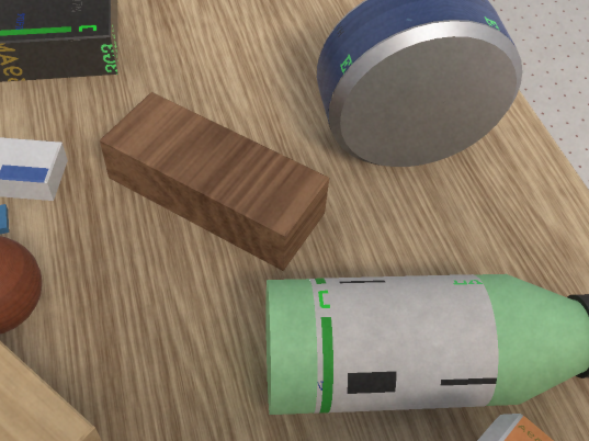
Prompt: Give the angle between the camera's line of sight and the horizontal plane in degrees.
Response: 54 deg.

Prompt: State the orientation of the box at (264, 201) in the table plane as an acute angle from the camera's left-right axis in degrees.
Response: 31 deg.

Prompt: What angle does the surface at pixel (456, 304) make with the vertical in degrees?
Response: 86 deg.

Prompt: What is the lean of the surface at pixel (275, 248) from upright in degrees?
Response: 0 deg.

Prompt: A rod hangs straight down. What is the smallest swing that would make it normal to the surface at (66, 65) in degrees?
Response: 90 deg.

